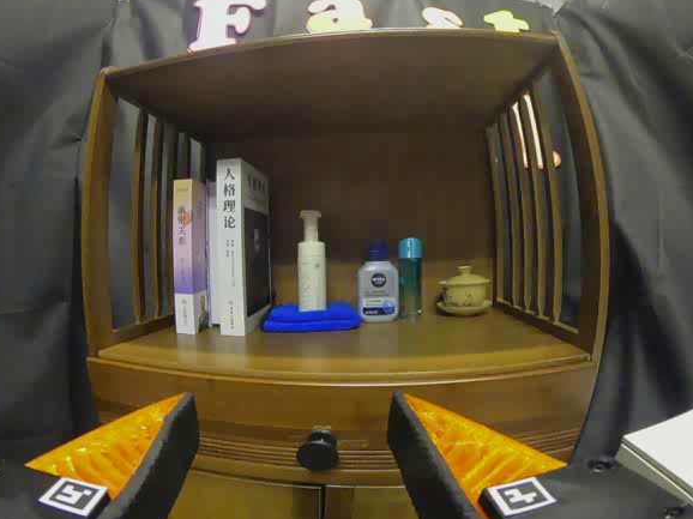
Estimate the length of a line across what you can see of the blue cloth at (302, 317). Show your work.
Real size ≈ 12.8 cm
Endpoints: (265, 318), (357, 316)
Size in the image = √((357 − 265)² + (318 − 316)²) = 92 px
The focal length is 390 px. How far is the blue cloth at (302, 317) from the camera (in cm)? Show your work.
Distance = focal length × real size / size in the image = 390 × 12.8 / 92 = 54.3 cm
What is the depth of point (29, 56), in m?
0.804
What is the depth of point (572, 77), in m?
0.318
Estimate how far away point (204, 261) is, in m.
0.525
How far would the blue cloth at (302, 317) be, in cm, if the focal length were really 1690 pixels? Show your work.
Distance = focal length × real size / size in the image = 1690 × 12.8 / 92 = 235.1 cm
